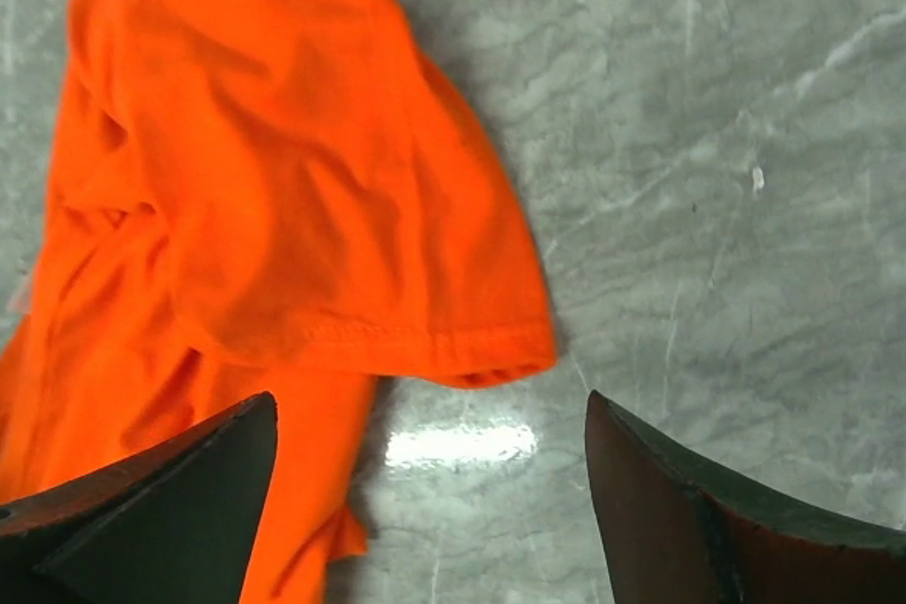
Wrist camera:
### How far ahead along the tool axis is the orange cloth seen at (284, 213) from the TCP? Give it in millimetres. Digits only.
82

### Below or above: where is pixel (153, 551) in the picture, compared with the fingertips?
below

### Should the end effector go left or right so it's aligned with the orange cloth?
left

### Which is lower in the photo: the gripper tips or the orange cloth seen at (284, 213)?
the gripper tips

